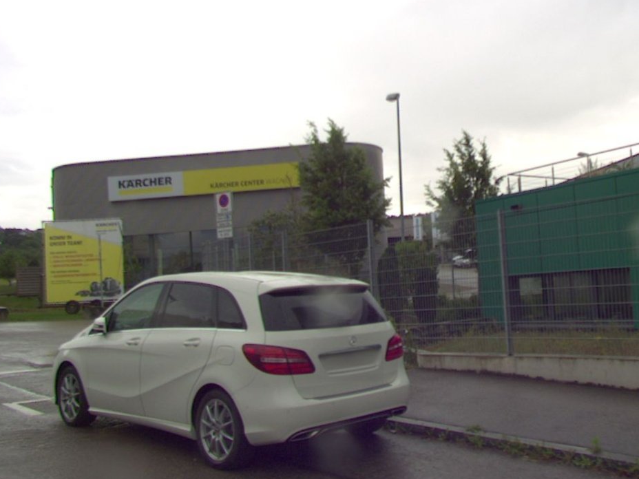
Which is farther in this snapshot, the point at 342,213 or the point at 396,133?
the point at 396,133

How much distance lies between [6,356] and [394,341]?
14071 mm

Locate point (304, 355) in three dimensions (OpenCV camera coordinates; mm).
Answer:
(-107, 865, 5297)

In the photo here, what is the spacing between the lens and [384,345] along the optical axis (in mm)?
5906

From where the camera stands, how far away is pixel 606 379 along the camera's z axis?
7.46 meters

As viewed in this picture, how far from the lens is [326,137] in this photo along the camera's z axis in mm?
20924

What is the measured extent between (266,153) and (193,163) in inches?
182

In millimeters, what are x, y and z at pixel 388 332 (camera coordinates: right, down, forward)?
(622, 803, 6052)

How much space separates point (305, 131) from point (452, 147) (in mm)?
6296

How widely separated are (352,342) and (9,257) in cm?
7240

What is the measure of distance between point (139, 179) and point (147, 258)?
38.3 ft

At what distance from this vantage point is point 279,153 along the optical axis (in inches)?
1674

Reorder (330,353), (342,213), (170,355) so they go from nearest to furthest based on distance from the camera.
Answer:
(330,353), (170,355), (342,213)

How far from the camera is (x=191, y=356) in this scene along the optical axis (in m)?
5.73

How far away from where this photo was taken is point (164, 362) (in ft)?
19.8

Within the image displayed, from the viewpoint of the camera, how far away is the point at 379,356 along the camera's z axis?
5737 mm

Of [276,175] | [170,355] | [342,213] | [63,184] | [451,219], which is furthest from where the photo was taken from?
[63,184]

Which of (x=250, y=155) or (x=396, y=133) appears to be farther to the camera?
(x=250, y=155)

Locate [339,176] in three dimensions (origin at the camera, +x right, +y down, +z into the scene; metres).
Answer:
(0.64, -1.87, 21.09)

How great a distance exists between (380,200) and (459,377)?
1231 cm

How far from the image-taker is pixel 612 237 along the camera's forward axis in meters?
15.7

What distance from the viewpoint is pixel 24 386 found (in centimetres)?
1169

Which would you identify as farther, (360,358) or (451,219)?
(451,219)
